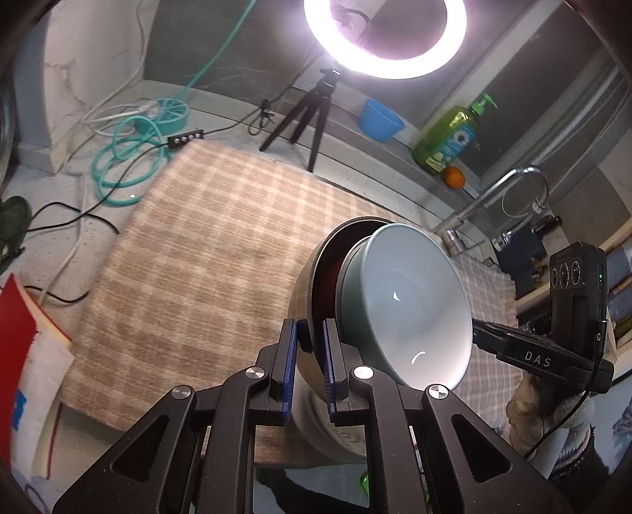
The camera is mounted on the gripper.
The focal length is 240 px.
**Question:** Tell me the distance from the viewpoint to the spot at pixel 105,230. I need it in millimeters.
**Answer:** 229 mm

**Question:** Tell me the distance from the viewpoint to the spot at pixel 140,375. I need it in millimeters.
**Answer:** 165 mm

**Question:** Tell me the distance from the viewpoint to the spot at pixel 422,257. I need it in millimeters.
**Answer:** 159 mm

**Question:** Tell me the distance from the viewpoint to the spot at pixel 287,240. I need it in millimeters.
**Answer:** 310 mm

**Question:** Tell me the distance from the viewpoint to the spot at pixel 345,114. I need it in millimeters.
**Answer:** 511 mm

